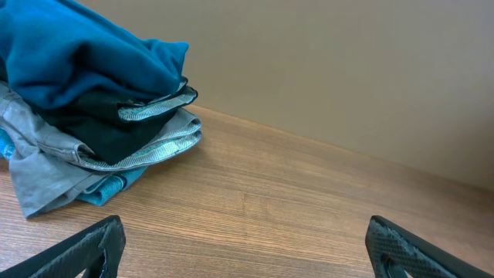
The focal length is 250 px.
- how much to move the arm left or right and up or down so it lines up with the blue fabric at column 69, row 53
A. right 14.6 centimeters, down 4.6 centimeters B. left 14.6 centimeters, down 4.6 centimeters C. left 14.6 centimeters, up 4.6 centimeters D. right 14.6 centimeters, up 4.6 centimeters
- C
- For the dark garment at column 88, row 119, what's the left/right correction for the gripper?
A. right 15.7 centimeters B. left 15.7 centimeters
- B
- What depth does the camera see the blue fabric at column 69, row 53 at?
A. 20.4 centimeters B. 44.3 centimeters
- A
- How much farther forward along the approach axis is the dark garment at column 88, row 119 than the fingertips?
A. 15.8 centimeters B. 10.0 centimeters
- A
